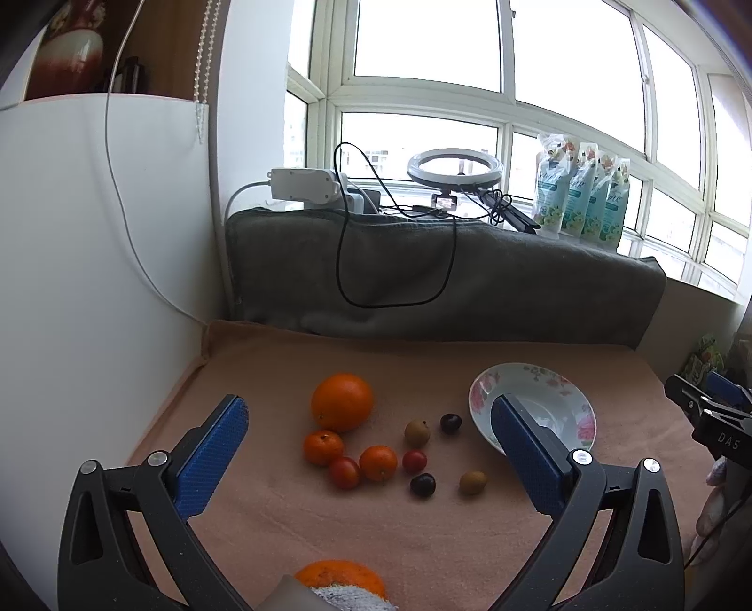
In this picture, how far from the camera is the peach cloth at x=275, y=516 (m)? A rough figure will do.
0.21

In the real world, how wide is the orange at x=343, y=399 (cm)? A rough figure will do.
7

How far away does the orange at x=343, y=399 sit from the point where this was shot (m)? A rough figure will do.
0.29

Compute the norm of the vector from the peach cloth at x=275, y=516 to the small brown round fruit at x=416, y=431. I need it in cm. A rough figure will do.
17

